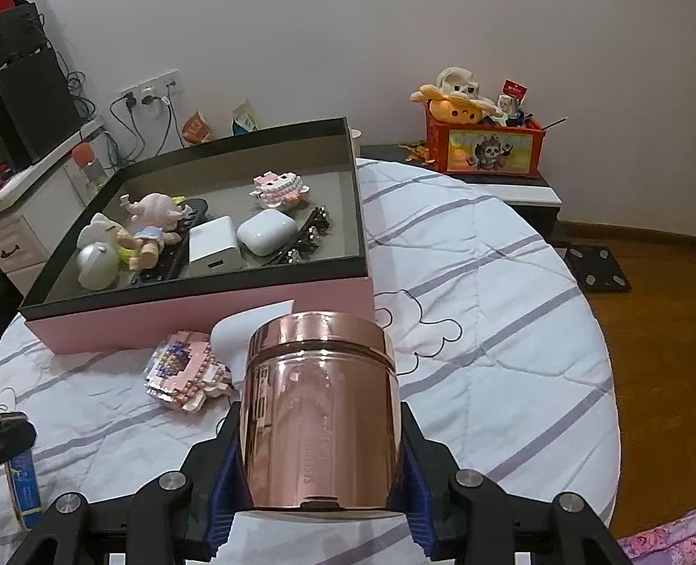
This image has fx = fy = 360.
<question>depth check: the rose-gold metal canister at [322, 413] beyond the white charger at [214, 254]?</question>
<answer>No</answer>
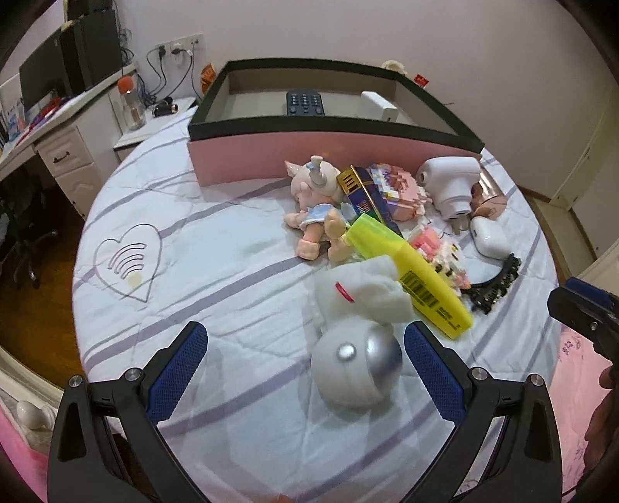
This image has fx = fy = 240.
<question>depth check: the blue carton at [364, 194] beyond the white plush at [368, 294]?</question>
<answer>Yes</answer>
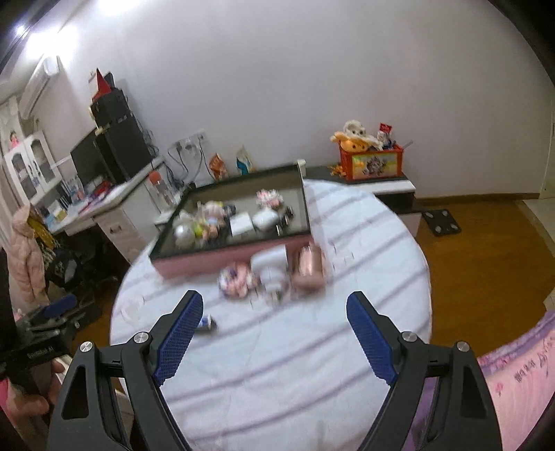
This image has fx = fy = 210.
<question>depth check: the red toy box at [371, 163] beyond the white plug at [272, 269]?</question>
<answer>Yes</answer>
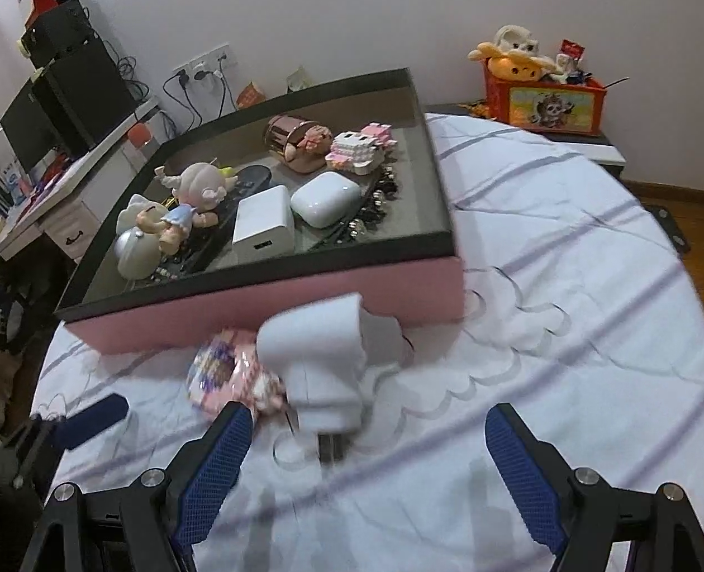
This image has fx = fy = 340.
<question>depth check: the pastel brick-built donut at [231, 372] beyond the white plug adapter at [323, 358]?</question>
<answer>Yes</answer>
